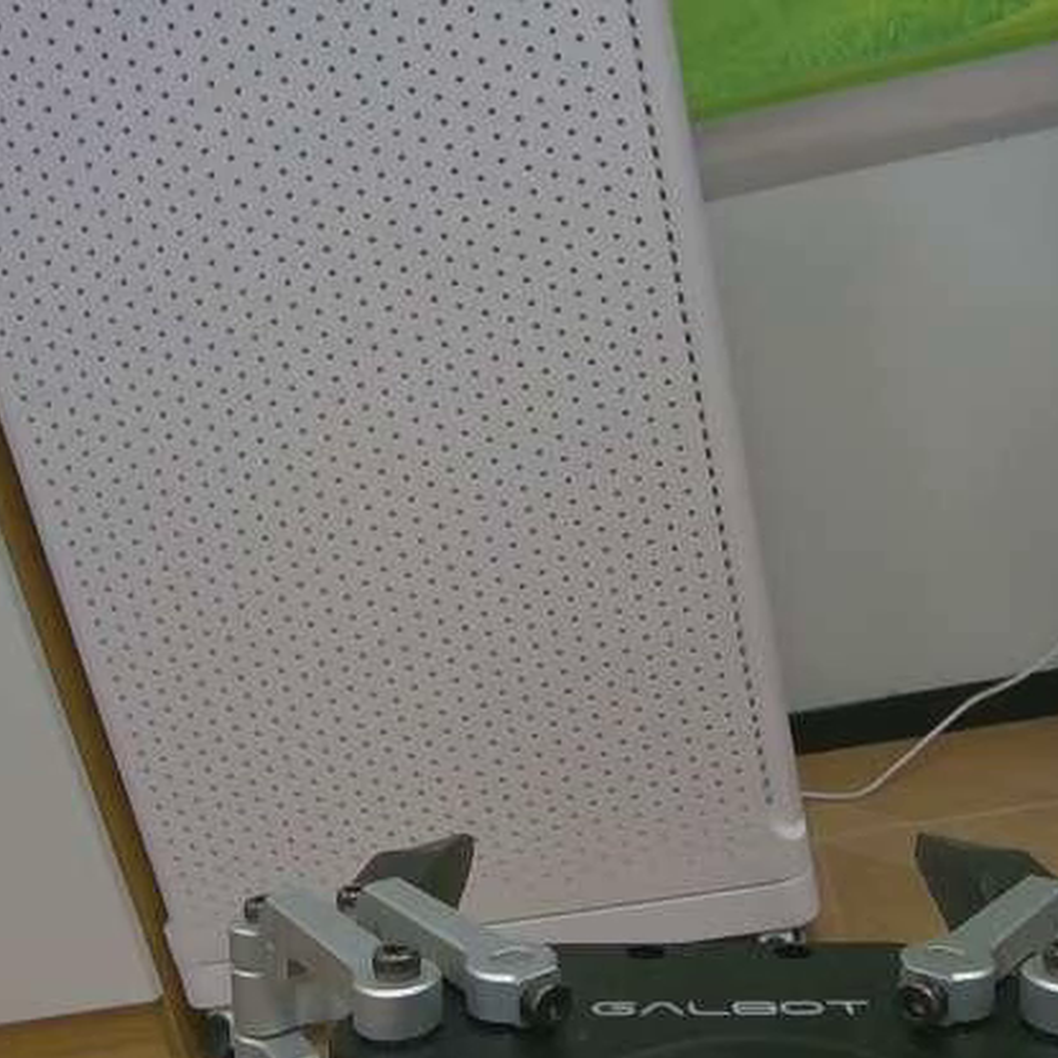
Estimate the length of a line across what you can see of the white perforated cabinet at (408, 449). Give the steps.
Physical span ≈ 54.0 cm
Edges: (33, 512), (729, 396)
Span in the image = √((729 - 33)² + (512 - 396)²) = 706 px
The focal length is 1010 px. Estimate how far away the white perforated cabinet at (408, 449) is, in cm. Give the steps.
Distance from the camera = focal length · physical span / span in the image = 1010 · 54.0 / 706 = 77.3 cm
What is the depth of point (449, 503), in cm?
74.8
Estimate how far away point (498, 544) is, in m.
0.753
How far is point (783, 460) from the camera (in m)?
1.212
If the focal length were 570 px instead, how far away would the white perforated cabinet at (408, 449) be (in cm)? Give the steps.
Distance from the camera = focal length · physical span / span in the image = 570 · 54.0 / 706 = 43.6 cm
